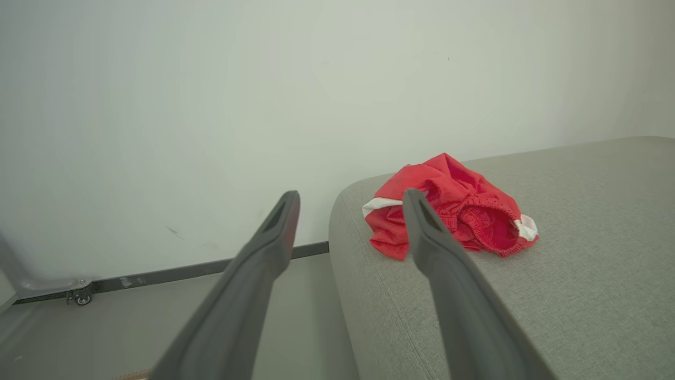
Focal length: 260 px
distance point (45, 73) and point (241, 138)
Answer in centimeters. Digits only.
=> 48.8
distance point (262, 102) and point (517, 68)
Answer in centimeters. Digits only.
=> 78.0
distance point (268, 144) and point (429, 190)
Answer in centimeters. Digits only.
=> 56.2
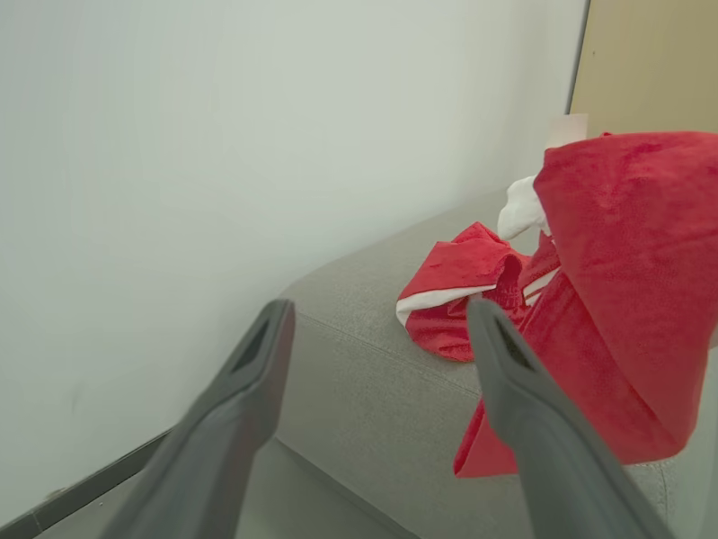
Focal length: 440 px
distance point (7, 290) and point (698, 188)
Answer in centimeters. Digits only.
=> 72.2
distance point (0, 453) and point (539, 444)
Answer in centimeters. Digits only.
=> 79.7
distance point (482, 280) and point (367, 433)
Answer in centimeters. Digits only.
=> 24.3
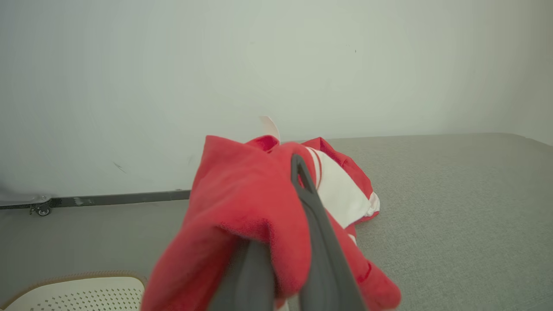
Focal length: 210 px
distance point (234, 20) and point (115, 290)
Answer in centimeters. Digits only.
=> 80.0
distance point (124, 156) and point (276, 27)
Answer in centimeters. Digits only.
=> 73.1
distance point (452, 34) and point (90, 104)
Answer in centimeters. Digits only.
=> 130.3
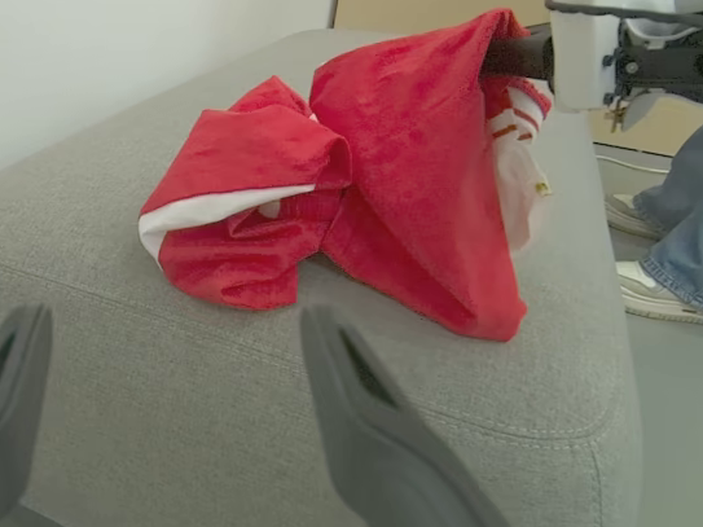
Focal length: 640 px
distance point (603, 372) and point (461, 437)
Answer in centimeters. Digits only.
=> 11.3
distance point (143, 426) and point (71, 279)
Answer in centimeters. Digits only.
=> 11.7
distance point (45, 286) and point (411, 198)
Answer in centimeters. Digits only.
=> 26.3
